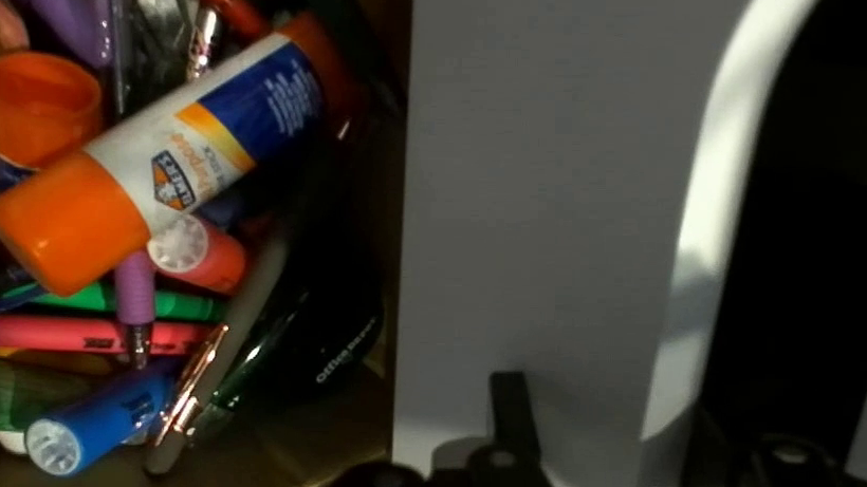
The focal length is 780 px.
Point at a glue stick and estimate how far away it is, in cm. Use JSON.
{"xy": [79, 216], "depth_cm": 18.1}
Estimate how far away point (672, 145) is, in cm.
13.0
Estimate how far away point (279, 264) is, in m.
0.241
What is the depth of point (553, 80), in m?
0.147
